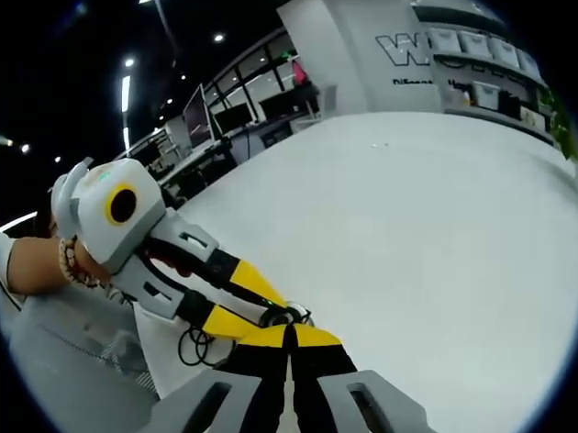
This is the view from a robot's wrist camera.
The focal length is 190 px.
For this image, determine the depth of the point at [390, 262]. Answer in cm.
Estimated at 15.7 centimeters.
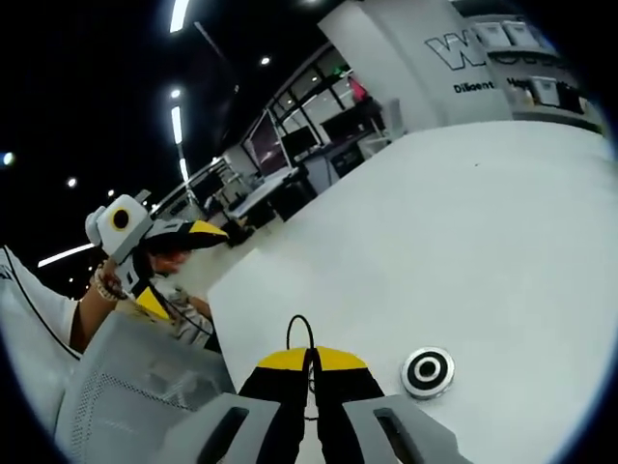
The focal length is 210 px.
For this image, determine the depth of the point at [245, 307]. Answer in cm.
Estimated at 34.5 centimeters.
